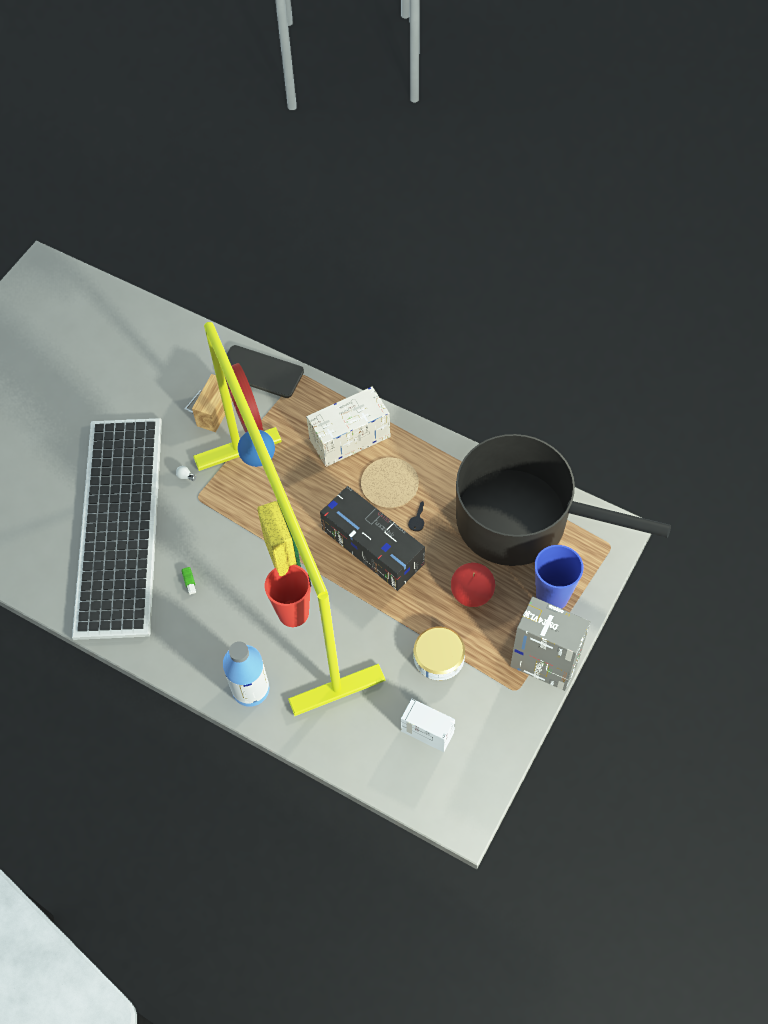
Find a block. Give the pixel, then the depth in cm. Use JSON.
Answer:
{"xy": [209, 406], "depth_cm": 228.8}

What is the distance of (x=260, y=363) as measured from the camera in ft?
7.847

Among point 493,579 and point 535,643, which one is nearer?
point 535,643

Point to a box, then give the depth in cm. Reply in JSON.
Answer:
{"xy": [349, 426], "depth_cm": 223.3}

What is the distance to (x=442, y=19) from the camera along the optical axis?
13.384 feet

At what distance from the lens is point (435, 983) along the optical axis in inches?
104.53

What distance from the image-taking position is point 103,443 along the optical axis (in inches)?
90.85

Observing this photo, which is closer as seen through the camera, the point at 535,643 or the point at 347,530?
the point at 535,643

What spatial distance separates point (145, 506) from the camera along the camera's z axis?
2238mm

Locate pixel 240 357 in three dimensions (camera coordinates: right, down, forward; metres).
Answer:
(-0.273, -0.294, 2.399)

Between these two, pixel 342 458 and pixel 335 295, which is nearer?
pixel 342 458

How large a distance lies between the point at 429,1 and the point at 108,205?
1292 millimetres

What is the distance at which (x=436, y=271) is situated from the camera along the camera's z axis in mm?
3578

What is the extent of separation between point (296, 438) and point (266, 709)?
524 millimetres

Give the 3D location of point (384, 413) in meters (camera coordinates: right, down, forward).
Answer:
(0.001, -0.175, 2.245)

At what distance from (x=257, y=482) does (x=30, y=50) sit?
8.051 feet

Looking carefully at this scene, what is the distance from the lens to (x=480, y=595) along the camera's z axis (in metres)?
2.097

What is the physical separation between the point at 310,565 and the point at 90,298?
0.998 meters

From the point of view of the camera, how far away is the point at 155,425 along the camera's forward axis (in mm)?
2324
